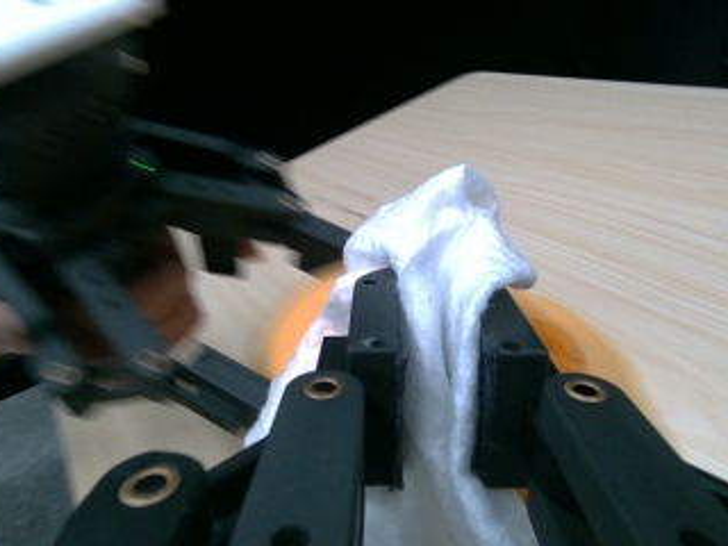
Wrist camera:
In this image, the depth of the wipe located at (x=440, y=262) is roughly 0.091m.
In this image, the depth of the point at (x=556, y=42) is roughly 1.391m.
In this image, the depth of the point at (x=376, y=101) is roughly 1.005m.
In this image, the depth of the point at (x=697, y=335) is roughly 0.240m.
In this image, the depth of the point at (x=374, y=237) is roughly 0.107m.
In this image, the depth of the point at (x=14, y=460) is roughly 1.271m.
